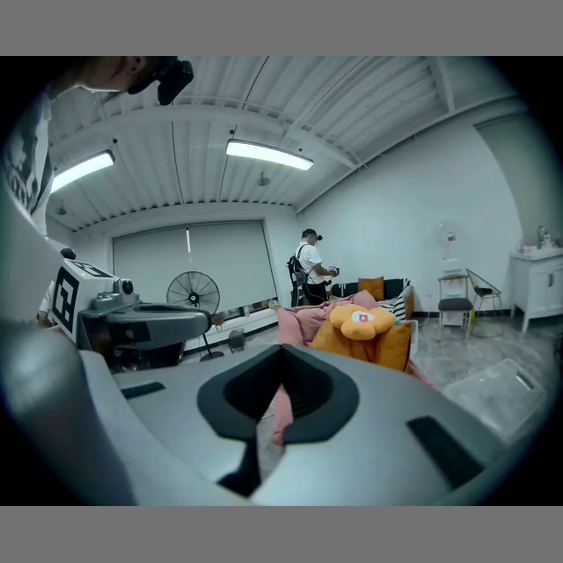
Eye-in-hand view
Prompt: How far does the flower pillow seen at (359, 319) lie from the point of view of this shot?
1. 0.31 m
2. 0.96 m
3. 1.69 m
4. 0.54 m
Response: 4.

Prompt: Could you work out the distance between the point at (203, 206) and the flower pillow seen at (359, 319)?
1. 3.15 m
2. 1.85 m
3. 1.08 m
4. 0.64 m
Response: 1.

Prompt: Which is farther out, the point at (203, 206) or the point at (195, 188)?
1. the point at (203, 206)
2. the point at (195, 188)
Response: 1.

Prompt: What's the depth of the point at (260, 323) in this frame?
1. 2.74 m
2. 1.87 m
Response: 1.

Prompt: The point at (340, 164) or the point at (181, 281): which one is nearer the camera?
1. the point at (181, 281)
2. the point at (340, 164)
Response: 1.

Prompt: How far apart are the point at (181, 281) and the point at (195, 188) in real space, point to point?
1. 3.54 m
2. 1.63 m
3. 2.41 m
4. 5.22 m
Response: 2.

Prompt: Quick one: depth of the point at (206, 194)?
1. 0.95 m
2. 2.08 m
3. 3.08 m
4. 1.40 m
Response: 2.

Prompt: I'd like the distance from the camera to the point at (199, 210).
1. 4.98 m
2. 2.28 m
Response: 2.

